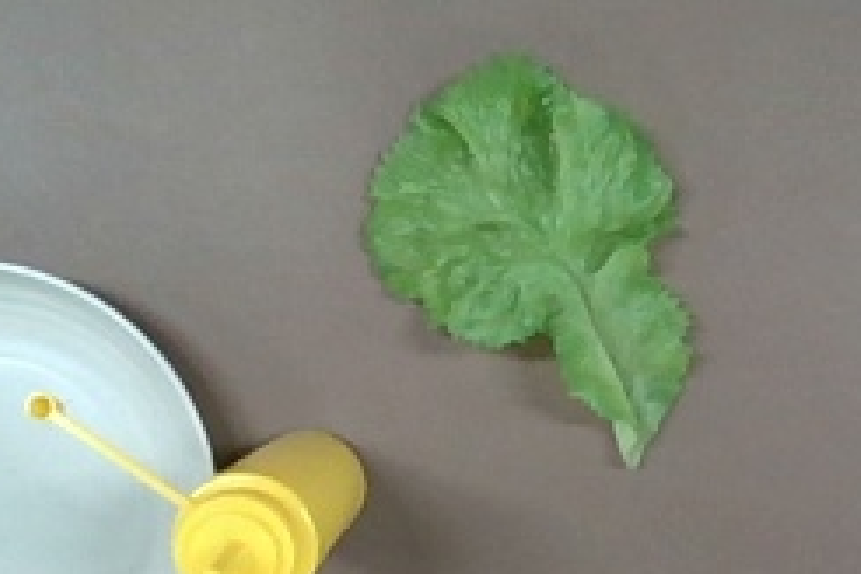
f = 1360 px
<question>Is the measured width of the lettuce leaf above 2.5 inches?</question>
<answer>yes</answer>
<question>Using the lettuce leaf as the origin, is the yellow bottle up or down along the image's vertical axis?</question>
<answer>down</answer>
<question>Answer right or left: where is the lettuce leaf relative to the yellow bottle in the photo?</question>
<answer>right</answer>
